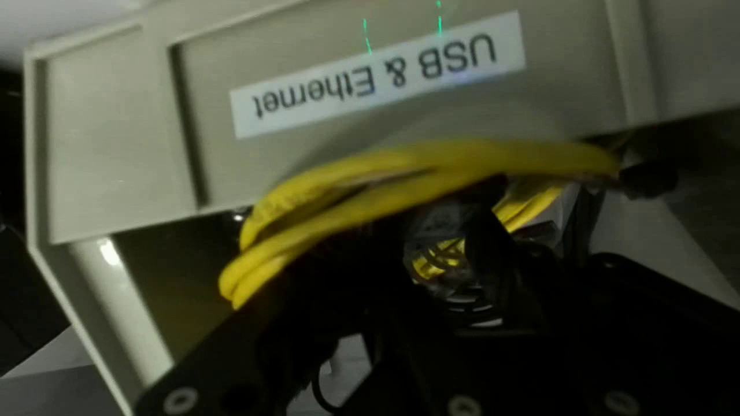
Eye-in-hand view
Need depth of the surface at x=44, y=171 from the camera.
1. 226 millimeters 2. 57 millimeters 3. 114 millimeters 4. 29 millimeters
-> 3
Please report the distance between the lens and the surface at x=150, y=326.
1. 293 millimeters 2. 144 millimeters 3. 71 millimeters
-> 2
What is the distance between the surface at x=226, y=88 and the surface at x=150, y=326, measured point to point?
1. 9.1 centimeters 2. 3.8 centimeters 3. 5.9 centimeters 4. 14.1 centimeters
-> 1
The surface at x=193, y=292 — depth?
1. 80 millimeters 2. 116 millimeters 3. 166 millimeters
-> 3
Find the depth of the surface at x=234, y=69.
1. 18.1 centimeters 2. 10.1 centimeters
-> 2
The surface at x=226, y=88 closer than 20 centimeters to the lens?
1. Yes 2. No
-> 1
